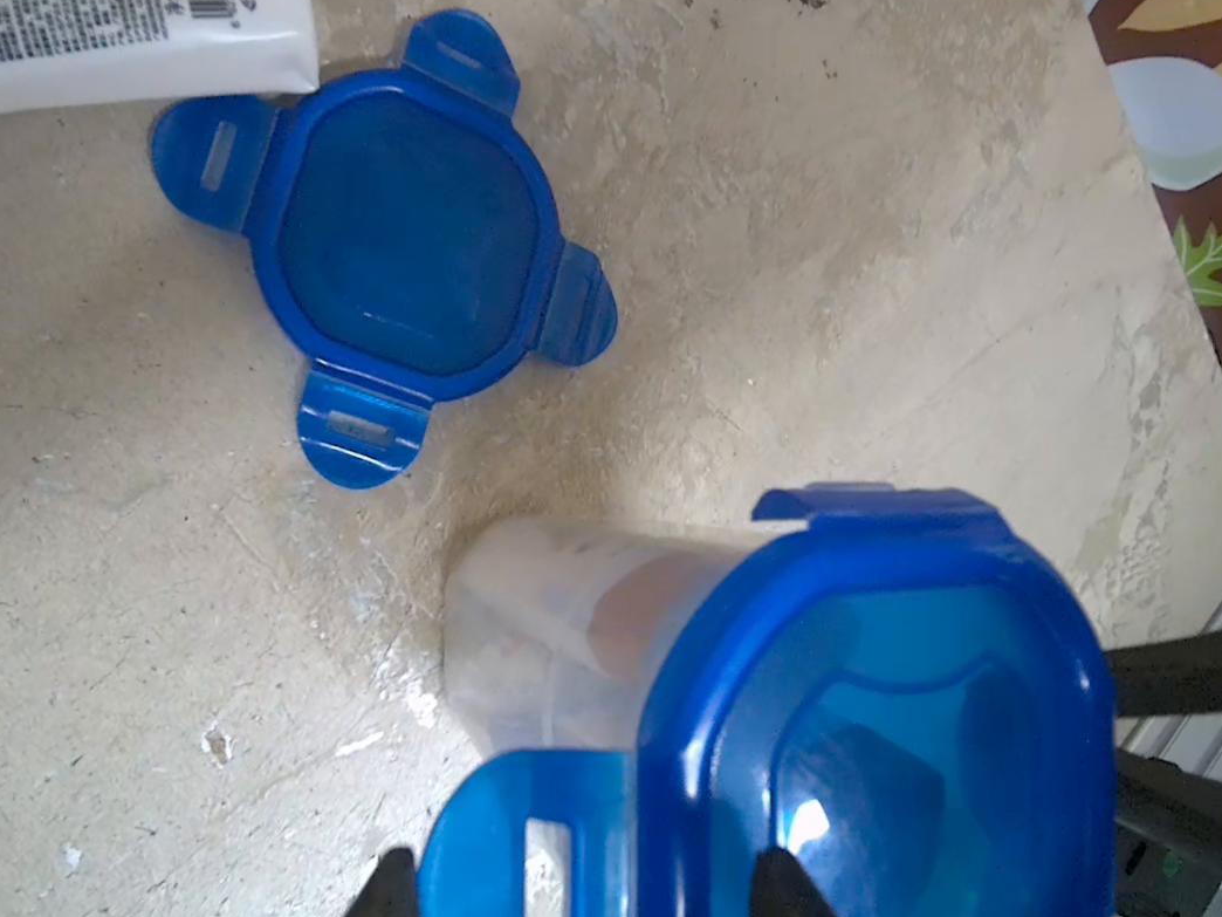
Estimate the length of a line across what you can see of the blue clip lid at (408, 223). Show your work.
Actual span: about 8.5 cm
Opposite edges: (267, 300), (534, 155)
Span in pixels = sqrt((534 - 267)^2 + (300 - 155)^2) = 304 px
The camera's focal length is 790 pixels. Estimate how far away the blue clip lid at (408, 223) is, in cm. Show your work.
Distance from the camera = focal length * actual span / span in pixels = 790 * 8.5 / 304 = 22.1 cm
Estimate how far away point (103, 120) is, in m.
0.195
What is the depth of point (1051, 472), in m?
0.335
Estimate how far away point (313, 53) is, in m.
0.196
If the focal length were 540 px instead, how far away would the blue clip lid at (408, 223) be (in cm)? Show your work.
Distance from the camera = focal length * actual span / span in pixels = 540 * 8.5 / 304 = 15.1 cm
